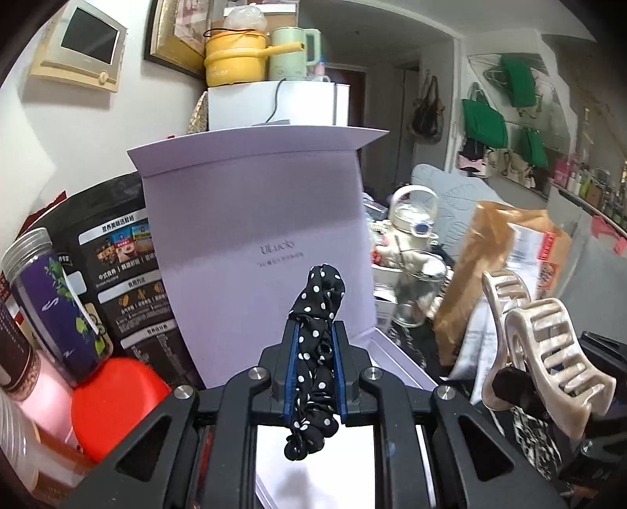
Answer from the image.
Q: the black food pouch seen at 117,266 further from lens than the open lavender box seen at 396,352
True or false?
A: False
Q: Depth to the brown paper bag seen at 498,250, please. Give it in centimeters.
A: Approximately 22 centimeters.
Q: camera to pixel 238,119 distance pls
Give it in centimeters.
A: The camera is 70 centimeters from pixel 238,119.
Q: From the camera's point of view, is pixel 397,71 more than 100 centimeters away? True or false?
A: True
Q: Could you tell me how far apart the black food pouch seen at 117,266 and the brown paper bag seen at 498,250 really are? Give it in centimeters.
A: ~39 centimeters
